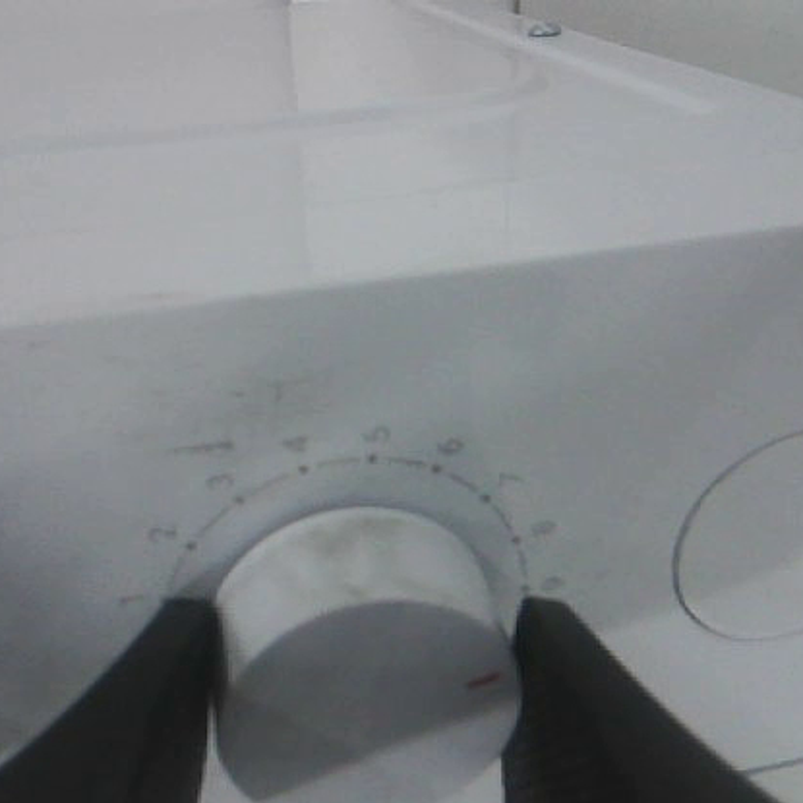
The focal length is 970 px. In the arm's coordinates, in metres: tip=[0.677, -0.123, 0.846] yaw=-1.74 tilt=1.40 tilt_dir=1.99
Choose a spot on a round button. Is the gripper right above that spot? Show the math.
Round button: pixel (796, 533)
Where the gripper would land: (362, 681)
Offset right in the image ~ -0.008 m (measured in the arm's xy plane; from this camera angle, the point appears right of the landing spot)
Offset up in the image ~ 0.002 m
Image right, in the arm's axes = (cos(yaw), sin(yaw)) = (cos(-1.74), sin(-1.74)) = (-0.168, -0.986)
Image up, in the arm's axes = (-sin(yaw), cos(yaw)) = (0.986, -0.168)
Move = offset right * image right + offset up * image up = -0.008 * (-0.168, -0.986) + 0.002 * (0.986, -0.168) = (0.003, 0.008) m
Goal = tip + move = (0.677, -0.123) + (0.003, 0.008) = (0.680, -0.115) m
Length of the move = sqrt(0.003**2 + 0.008**2) = 0.009 m
Lined up (within 0.02 m)? 0.009 < 0.02, so yes
